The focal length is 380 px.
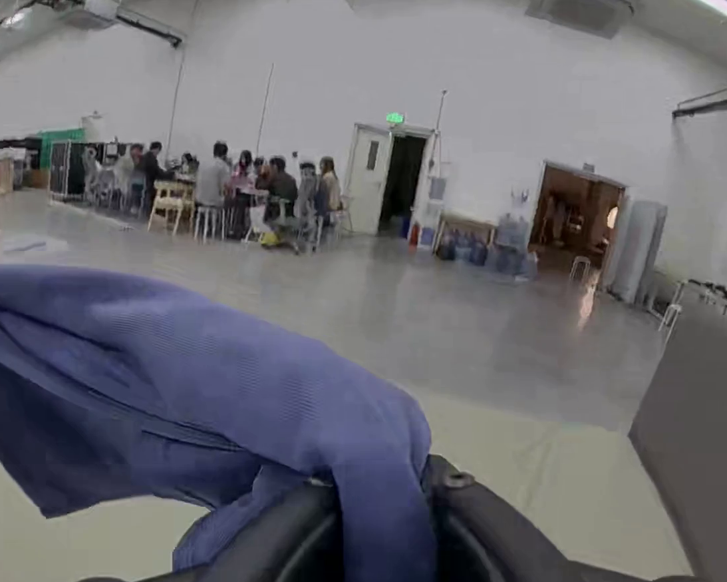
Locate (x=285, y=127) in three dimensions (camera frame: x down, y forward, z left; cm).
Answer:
(-317.2, 685.1, 155.6)

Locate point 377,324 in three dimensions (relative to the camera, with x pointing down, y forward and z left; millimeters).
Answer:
(271, 3037, -112)

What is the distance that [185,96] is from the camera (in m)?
7.165

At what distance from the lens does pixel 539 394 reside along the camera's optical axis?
90.91 inches

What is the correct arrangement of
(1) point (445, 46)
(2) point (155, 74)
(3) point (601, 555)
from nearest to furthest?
1. (3) point (601, 555)
2. (1) point (445, 46)
3. (2) point (155, 74)

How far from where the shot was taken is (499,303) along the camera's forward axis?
4.224m

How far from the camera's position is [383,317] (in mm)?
3232

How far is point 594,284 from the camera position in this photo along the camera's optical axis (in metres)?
6.393

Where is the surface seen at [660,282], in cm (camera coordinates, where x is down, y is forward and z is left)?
(-16.4, 511.8, -504.7)

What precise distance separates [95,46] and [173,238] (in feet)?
27.670

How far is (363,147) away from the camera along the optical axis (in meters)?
6.693

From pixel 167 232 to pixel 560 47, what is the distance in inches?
281.86

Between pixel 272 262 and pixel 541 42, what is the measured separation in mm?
5945

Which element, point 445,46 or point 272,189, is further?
point 445,46

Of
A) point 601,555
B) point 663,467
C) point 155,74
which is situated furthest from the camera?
point 155,74

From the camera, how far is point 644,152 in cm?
530.3

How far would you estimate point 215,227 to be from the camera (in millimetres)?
4942

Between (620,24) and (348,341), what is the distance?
401.7 cm

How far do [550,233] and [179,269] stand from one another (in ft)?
21.682

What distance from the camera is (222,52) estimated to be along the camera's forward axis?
22.099ft

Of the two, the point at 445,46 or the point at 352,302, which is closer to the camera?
the point at 352,302

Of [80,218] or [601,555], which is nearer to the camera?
[601,555]

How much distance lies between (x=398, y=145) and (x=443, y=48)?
202.9cm
